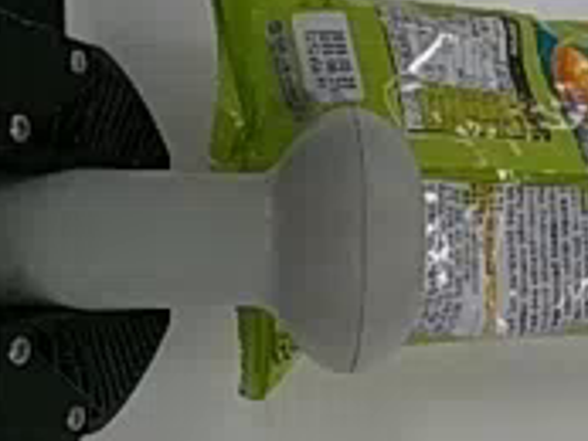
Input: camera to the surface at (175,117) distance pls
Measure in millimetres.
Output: 300 millimetres
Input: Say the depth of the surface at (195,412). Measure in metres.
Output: 0.266 metres
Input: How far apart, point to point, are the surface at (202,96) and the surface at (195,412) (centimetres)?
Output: 12.4 centimetres
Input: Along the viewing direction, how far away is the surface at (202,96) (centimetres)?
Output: 30.6 centimetres
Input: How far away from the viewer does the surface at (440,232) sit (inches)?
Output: 10.2 inches
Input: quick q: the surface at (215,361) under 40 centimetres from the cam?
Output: Yes
